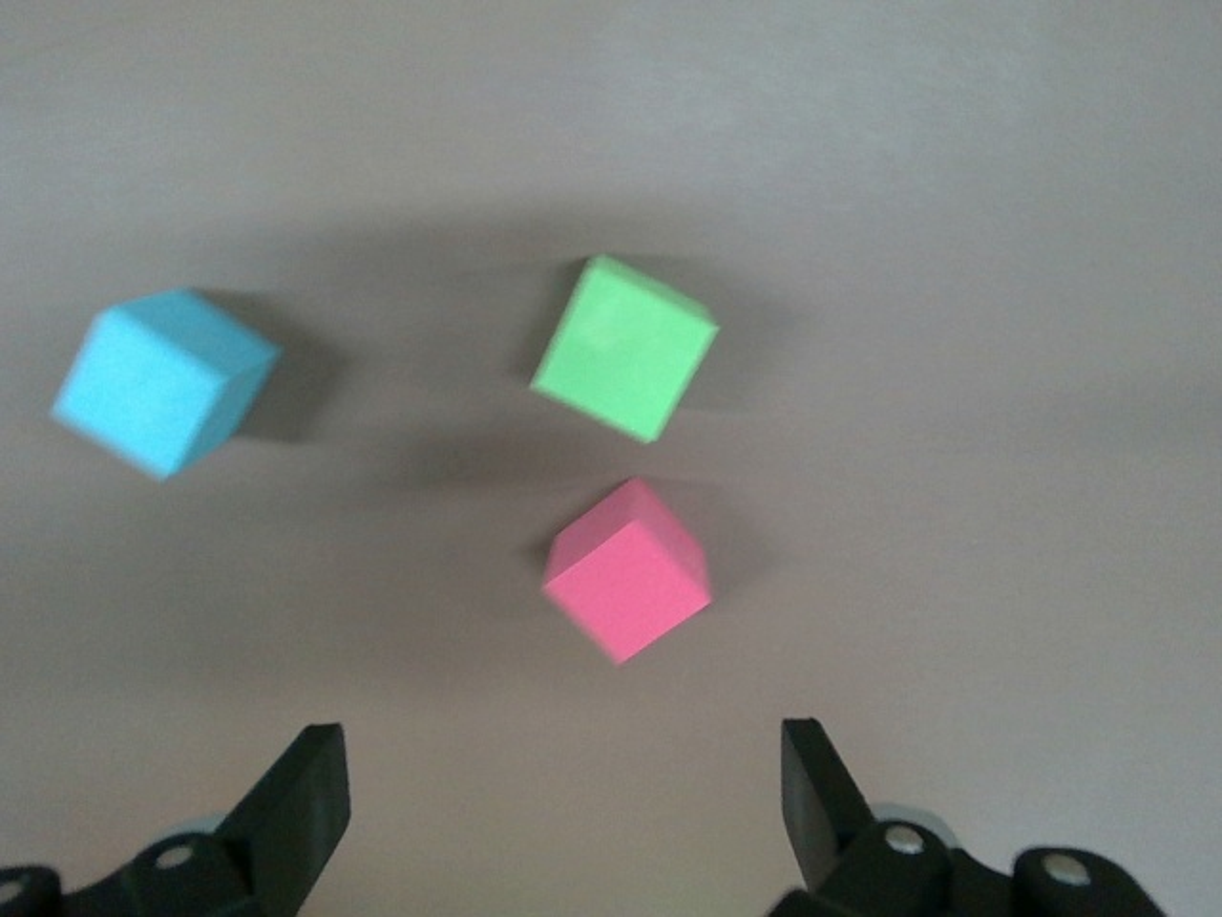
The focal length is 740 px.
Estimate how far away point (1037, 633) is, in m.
0.446
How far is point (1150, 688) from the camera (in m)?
0.456
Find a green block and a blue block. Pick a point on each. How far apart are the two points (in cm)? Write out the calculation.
Green block: at (631, 344), depth ≈ 34.3 cm
Blue block: at (167, 377), depth ≈ 34.3 cm
Offset in the image plane ≈ 21.8 cm
Depth offset = 34.3 − 34.3 = 0.0 cm
Total distance = √(offset in the image plane² + depth offset²) = √(21.8² + 0.0²) = 21.8 cm
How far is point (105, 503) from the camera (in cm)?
43.8
